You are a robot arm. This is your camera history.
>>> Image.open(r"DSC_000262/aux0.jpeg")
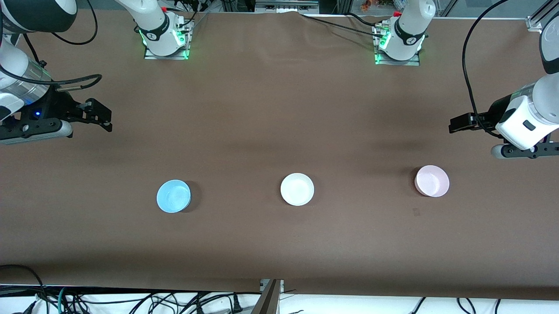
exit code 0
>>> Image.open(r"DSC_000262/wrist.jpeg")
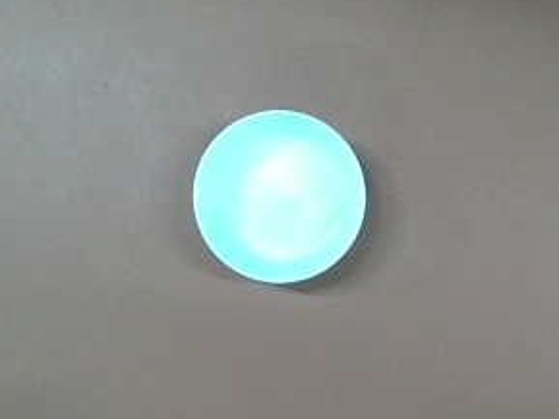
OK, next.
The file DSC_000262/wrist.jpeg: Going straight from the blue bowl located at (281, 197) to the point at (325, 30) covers 13.1cm.
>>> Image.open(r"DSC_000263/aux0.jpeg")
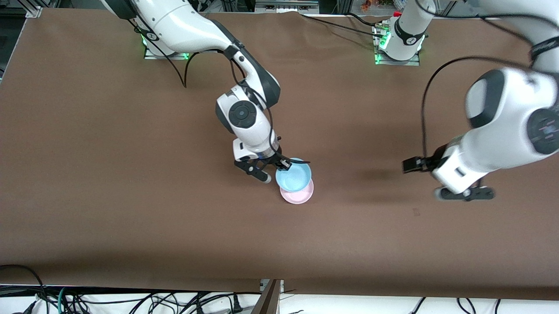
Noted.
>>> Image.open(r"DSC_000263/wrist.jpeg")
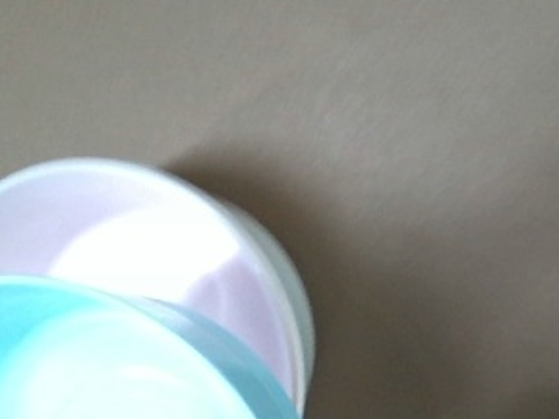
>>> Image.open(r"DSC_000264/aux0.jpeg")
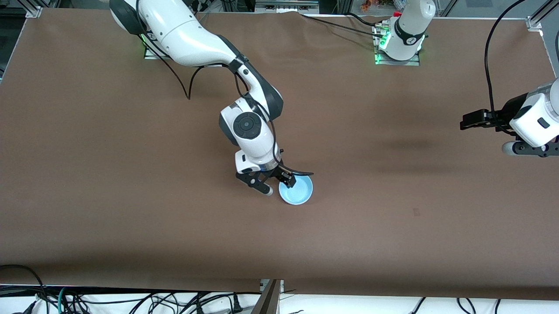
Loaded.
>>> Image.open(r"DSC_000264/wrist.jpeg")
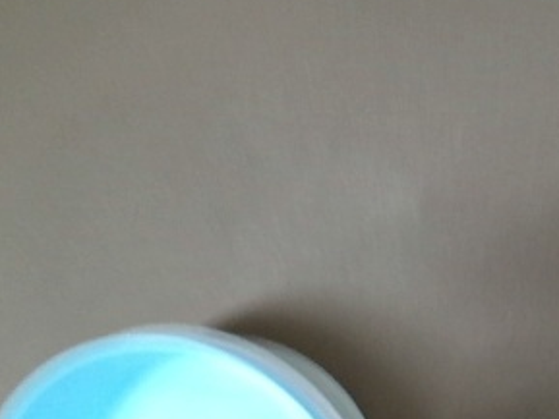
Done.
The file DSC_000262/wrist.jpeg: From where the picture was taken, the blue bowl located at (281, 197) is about 56.4cm away.
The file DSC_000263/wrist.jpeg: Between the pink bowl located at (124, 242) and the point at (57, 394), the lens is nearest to the point at (57, 394).
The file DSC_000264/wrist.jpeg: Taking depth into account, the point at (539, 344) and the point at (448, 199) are 5.4cm apart.
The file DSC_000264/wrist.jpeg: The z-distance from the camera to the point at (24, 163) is 29.4cm.
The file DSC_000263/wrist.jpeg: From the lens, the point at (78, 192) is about 24.9cm away.
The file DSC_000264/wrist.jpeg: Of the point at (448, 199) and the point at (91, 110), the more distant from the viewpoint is the point at (91, 110).
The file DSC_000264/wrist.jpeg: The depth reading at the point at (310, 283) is 25.3cm.
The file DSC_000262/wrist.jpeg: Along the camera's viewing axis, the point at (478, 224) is 55.5cm out.
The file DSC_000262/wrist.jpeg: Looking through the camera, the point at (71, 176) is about 59.2cm away.
